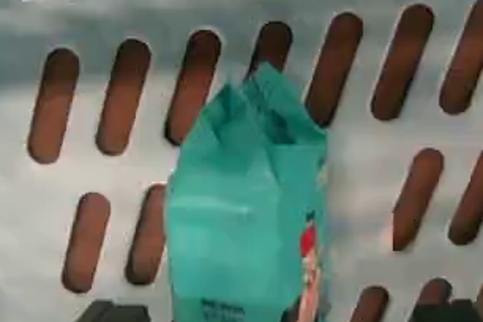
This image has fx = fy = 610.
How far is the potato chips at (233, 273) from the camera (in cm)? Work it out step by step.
True size ≈ 4.1 cm
Edges: (169, 273), (321, 273)
Size in pixels = 321 − 169 = 152 px
Distance = focal length × true size / size in pixels = 610 × 4.1 / 152 = 16.5 cm
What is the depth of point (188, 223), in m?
0.157
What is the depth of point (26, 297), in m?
0.203
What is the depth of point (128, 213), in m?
0.196
